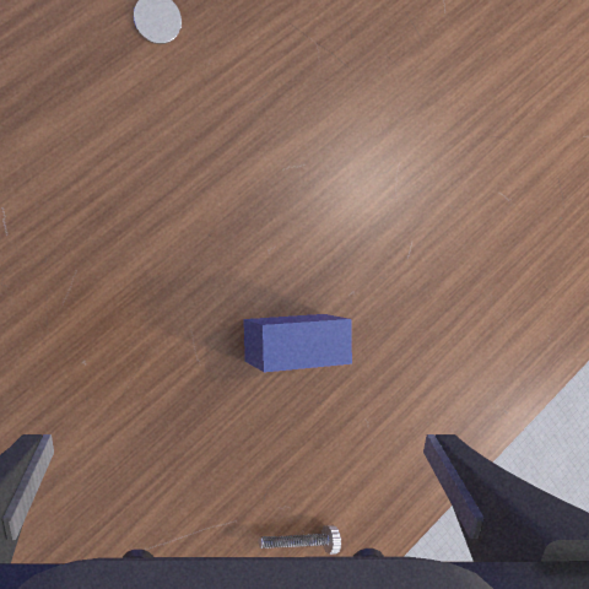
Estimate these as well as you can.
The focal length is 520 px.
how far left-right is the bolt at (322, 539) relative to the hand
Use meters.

My estimate is 0.050 meters right.

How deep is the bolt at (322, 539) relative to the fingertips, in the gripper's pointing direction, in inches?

That'd be 4.0 inches.

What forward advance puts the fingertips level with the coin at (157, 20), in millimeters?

Around 178 millimeters forward.

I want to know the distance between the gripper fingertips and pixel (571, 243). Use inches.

It's 11.9 inches.

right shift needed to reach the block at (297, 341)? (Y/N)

Y.

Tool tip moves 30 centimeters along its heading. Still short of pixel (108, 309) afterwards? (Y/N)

N.

